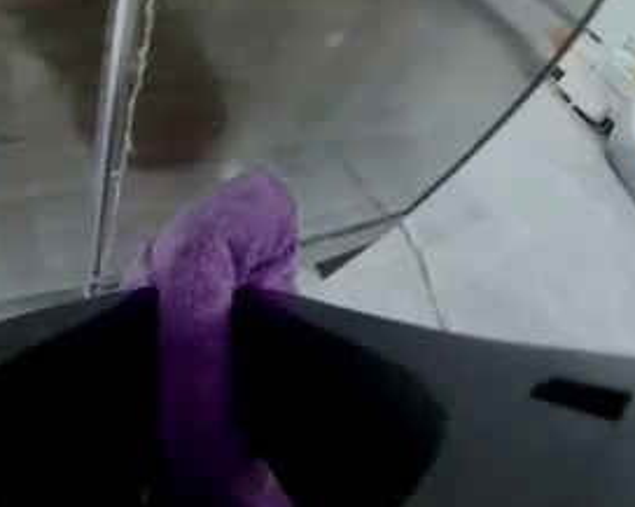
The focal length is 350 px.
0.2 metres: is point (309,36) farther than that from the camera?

no

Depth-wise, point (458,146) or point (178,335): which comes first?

point (178,335)

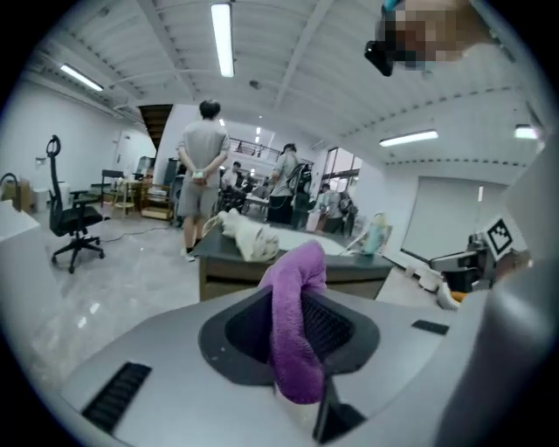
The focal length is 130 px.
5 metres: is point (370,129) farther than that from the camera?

no

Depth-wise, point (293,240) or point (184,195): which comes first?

point (293,240)

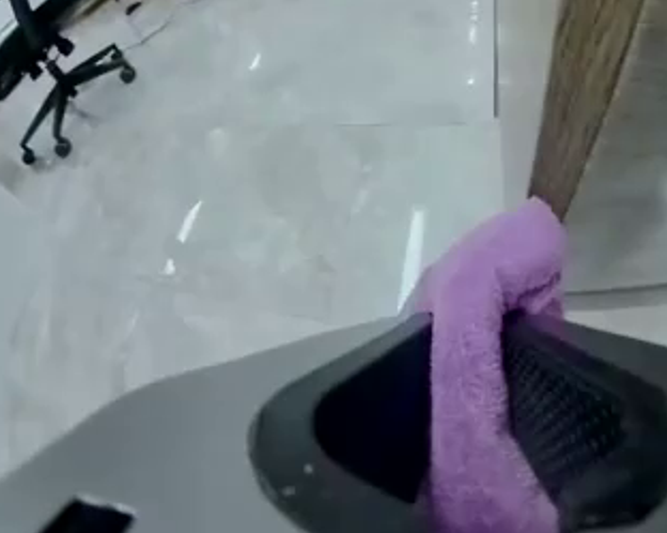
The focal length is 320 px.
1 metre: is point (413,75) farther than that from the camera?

no

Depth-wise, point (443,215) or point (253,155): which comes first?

point (443,215)

